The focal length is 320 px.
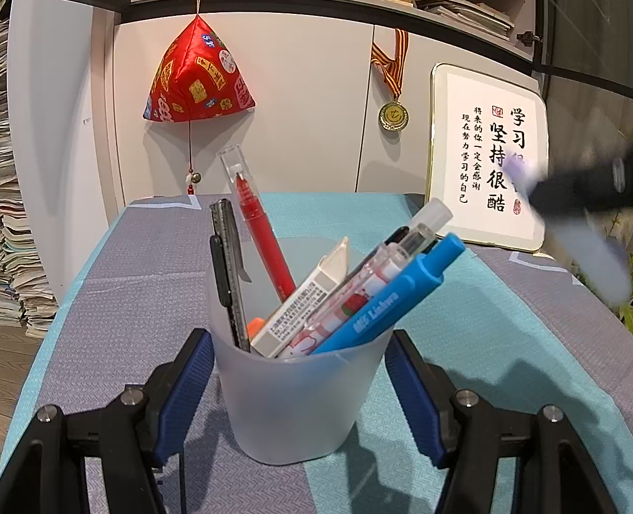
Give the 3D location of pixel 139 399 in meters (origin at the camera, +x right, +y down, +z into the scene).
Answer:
(-0.048, 0.039, 0.070)

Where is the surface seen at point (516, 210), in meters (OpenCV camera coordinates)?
(0.268, -0.061, 0.357)

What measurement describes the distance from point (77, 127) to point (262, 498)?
0.629 meters

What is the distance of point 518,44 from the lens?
2.019ft

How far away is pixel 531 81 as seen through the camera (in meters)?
0.603

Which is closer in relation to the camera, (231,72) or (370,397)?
(370,397)

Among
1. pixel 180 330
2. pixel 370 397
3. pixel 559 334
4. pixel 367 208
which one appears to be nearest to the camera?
pixel 370 397

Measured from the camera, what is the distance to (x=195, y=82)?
0.378 m

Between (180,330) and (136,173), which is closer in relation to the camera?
(180,330)

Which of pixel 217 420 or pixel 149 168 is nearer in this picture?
pixel 217 420

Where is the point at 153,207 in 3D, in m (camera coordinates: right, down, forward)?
(-0.215, -0.066, 0.376)

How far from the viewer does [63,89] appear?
0.375 m

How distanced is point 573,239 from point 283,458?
0.506 feet

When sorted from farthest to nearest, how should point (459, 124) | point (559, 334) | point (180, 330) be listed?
point (459, 124), point (559, 334), point (180, 330)

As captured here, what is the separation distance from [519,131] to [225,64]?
0.453 m

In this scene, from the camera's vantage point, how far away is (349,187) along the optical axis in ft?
2.238

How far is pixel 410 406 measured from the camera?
0.286 feet

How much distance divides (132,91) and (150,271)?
445mm

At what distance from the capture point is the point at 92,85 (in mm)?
398

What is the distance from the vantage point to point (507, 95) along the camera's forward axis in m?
0.340

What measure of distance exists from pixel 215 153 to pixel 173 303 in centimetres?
43.8

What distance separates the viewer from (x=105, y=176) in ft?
1.689

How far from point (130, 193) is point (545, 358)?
2.410ft
